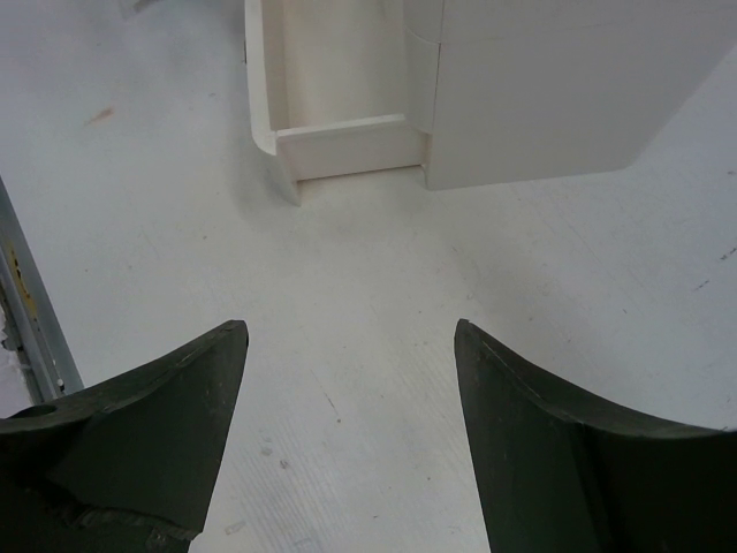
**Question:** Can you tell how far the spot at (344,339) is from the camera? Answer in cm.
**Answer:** It's roughly 33.8 cm from the lens.

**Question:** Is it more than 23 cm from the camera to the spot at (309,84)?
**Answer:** Yes

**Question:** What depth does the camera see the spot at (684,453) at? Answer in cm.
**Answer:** Depth: 4.4 cm.

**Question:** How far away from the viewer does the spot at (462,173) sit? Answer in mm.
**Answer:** Roughly 349 mm.

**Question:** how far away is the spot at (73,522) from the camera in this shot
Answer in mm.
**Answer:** I'd estimate 67 mm.

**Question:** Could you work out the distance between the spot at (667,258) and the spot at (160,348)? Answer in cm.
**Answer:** Just about 39.4 cm.

